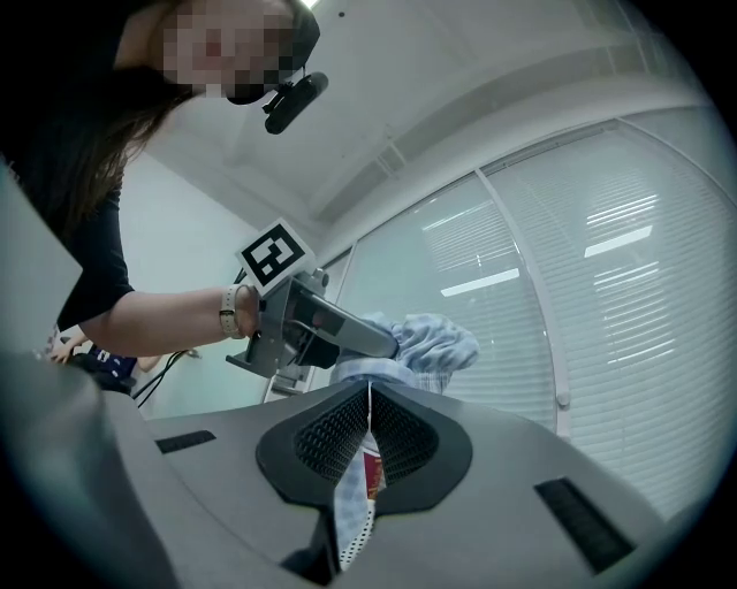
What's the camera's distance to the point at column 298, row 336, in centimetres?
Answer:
17.9 cm
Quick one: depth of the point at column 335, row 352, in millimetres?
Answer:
198 mm
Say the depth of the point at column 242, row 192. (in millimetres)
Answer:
1834 mm
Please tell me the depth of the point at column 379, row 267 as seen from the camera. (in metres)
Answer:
1.026 m
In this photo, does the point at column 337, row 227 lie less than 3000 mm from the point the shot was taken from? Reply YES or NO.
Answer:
YES
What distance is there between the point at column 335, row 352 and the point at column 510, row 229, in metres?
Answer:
0.715 m
